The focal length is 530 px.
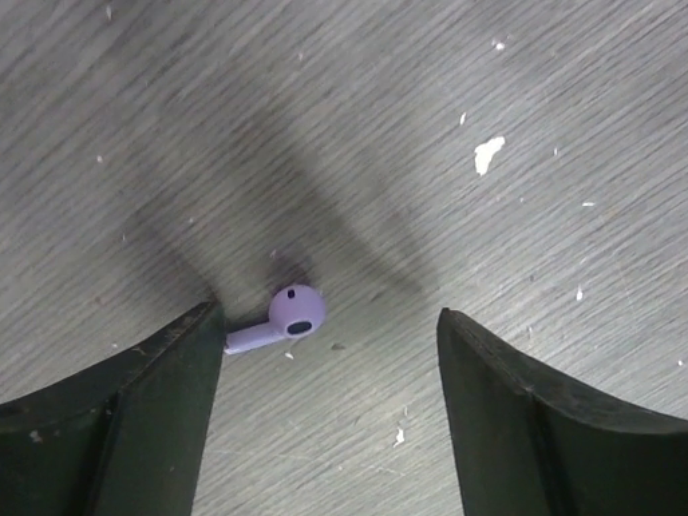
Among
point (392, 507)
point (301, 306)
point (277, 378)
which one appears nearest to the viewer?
point (301, 306)

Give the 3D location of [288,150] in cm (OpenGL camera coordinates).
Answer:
(-1.4, 2.7, -12.9)

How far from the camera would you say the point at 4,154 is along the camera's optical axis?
0.118 metres

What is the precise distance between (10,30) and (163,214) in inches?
1.98

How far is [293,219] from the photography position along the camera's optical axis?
13.9 centimetres

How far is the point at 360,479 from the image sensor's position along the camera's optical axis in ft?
0.649

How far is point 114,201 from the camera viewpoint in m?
0.128

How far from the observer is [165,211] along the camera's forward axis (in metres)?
0.132

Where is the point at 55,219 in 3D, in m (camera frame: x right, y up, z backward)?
(-0.071, 0.009, -0.128)

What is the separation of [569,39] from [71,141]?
12.0cm

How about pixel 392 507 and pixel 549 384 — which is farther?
pixel 392 507

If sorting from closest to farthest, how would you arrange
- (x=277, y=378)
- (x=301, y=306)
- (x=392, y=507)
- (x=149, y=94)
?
1. (x=149, y=94)
2. (x=301, y=306)
3. (x=277, y=378)
4. (x=392, y=507)

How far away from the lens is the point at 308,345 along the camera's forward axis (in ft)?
0.529

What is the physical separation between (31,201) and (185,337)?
5.2 centimetres

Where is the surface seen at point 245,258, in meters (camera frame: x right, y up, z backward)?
(-0.027, 0.000, -0.142)

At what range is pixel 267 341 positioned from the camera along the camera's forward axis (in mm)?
154

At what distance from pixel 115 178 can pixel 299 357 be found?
0.246 ft

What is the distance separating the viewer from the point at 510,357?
0.341 ft

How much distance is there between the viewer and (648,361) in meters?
0.191

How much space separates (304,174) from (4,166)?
0.230 ft

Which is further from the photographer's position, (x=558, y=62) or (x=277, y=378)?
(x=277, y=378)

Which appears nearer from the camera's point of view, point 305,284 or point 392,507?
point 305,284

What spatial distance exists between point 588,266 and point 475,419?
0.079 m
